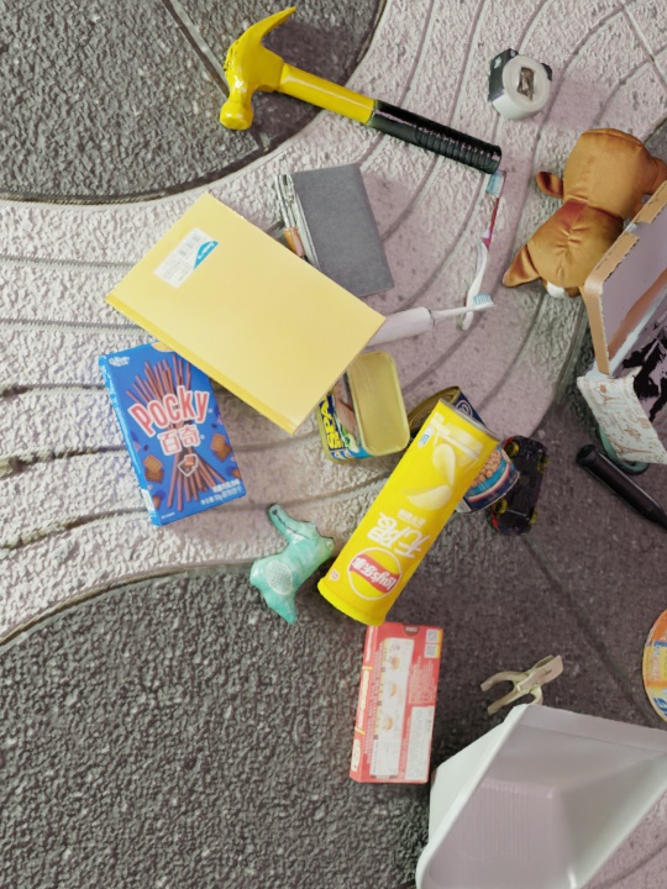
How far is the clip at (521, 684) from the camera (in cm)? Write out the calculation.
Edges: (480, 690), (562, 664)
Real span ≈ 8.9 cm
Span in the image = √((562 - 480)² + (690 - 664)²) = 86 px
Focal length ≈ 1130 px
Distance = focal length · real span / span in the image = 1130 · 8.9 / 86 = 116.9 cm
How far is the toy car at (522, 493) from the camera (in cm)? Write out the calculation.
Edges: (529, 437), (507, 535)
Real span ≈ 10.5 cm
Span in the image = √((529 - 507)² + (535 - 437)²) = 100 px
Distance = focal length · real span / span in the image = 1130 · 10.5 / 100 = 118.7 cm
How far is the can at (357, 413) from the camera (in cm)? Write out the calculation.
Edges: (360, 354), (382, 456)
Real span ≈ 9.9 cm
Span in the image = √((382 - 360)² + (456 - 354)²) = 104 px
Distance = focal length · real span / span in the image = 1130 · 9.9 / 104 = 107.6 cm
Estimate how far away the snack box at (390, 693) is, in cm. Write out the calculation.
Edges: (403, 622), (387, 783)
Real span ≈ 15.8 cm
Span in the image = √((403 - 387)² + (783 - 622)²) = 162 px
Distance = focal length · real span / span in the image = 1130 · 15.8 / 162 = 110.2 cm
